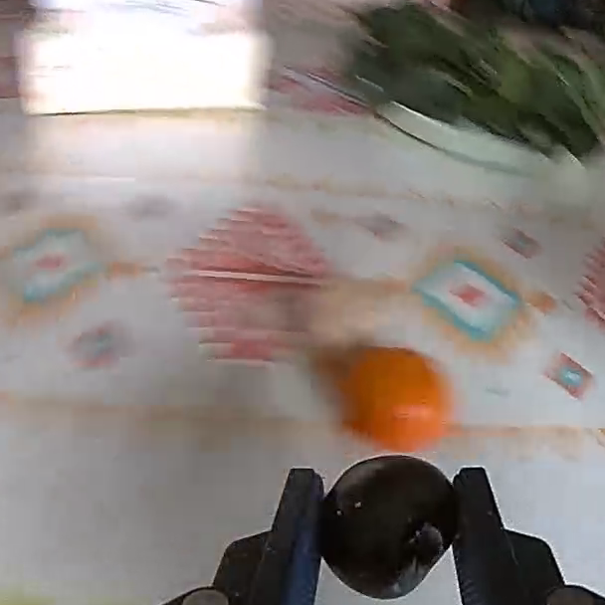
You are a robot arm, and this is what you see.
<question>Guess how far the small orange at 396,391 is from the lens. Answer in a sentence.</question>
<answer>The estimated depth of the small orange at 396,391 from the camera is 189mm.</answer>
<question>Point to the dark round fruit.</question>
<answer>388,538</answer>
